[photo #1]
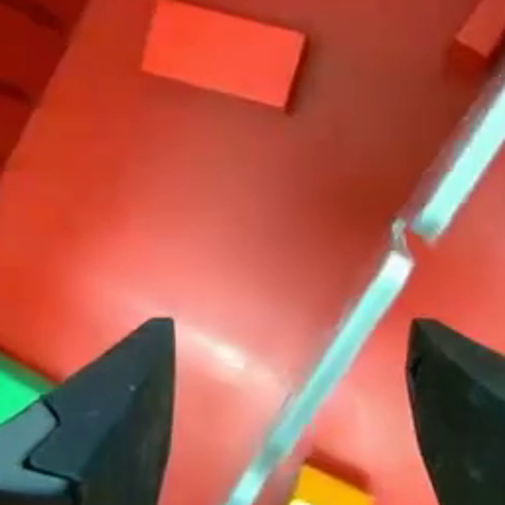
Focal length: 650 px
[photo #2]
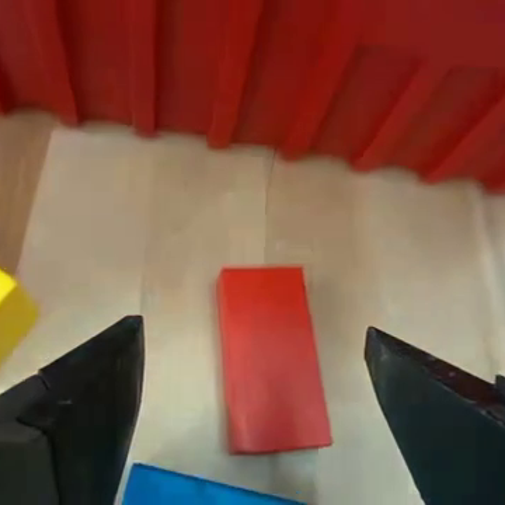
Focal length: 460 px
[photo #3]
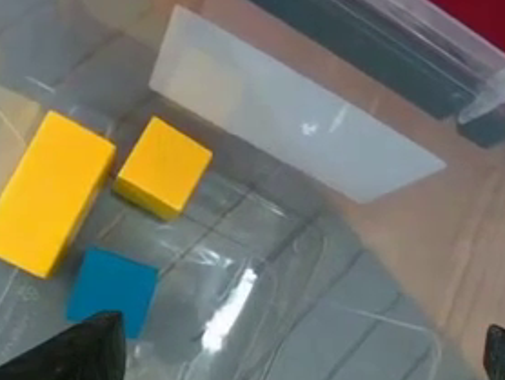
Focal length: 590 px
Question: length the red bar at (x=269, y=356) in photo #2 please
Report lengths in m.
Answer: Around 0.061 meters long.

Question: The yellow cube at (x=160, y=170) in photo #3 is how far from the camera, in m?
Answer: It's 0.248 meters away.

